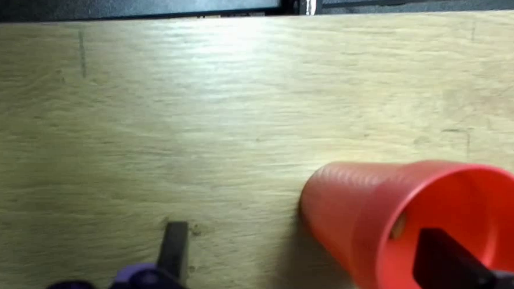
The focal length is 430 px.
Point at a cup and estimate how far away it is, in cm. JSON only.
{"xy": [346, 203], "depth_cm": 20.2}
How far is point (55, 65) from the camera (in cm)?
23.2
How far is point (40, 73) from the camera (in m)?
0.23
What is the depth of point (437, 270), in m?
0.14
